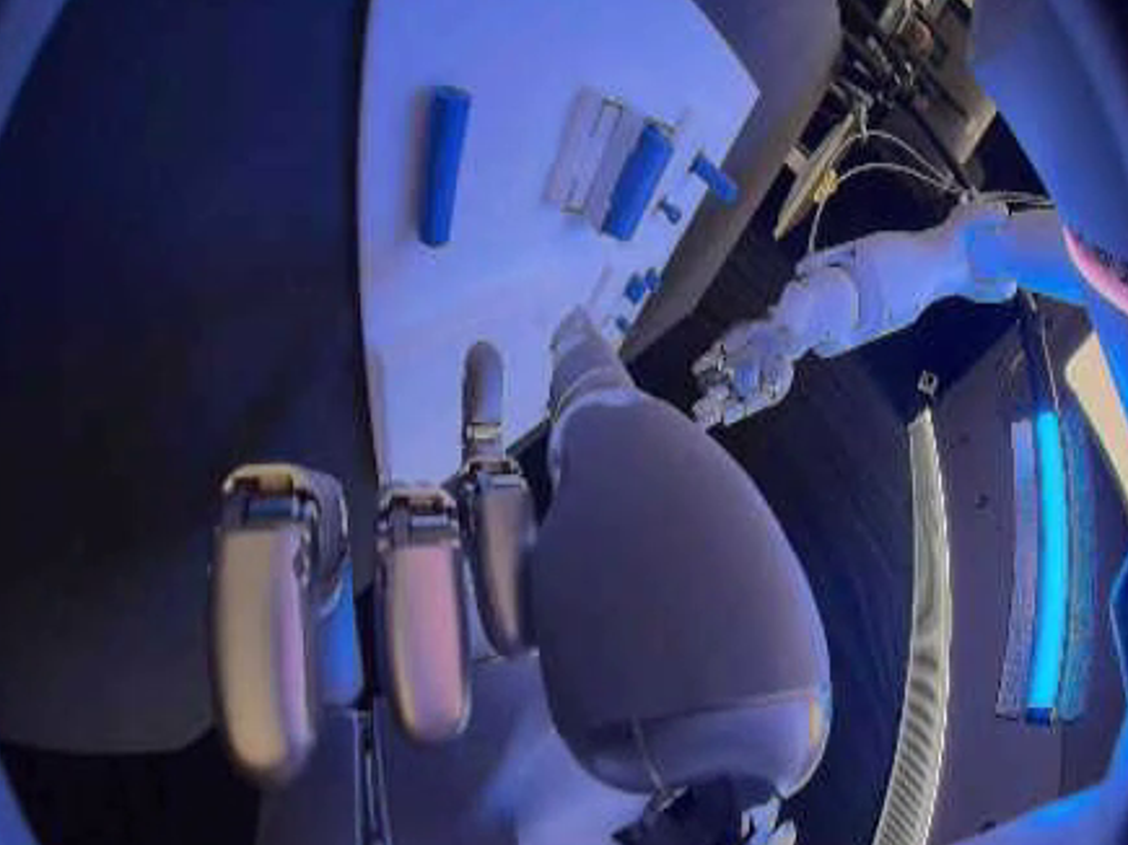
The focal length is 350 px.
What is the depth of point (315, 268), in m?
0.110
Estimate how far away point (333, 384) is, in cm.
15.8
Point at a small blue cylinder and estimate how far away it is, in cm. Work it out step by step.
Location: (631, 195)
Edges: (612, 235), (662, 130)
Size in pixels = √((662 - 612)² + (235 - 130)²) = 116 px
True size ≈ 6.3 cm
Distance = focal length · true size / size in pixels = 350 · 6.3 / 116 = 19.0 cm
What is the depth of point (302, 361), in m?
0.133
